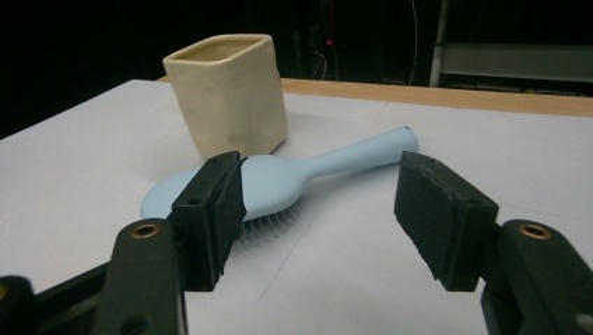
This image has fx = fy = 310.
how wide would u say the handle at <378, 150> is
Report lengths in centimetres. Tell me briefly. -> I'd say 2.3 centimetres.
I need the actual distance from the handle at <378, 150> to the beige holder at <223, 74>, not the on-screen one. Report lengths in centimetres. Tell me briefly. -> It comes to 13.9 centimetres.
